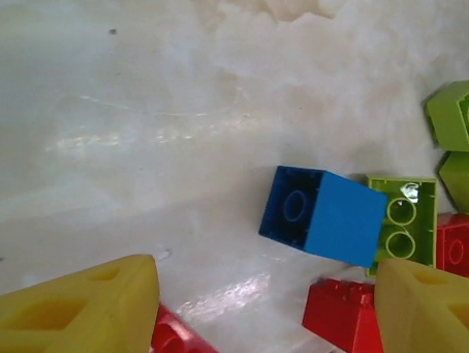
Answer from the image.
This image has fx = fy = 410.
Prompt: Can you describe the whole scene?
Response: Several toy building bricks in different colors lie on a pale, shiny surface, mostly toward the right side. Yellow gripper fingers reach in from the lower left and lower right corners.

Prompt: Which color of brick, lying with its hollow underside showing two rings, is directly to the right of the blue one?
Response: A lime green brick is directly to the right of the blue one.

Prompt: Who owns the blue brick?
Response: The photo can't tell me who owns it.

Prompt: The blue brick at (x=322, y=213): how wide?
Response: About 3 centimetres

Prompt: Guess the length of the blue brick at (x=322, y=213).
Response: About 5 centimetres

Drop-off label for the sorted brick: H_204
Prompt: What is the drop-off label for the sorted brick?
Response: The drop-off label is H_204.

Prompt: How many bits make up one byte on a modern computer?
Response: Eight bits

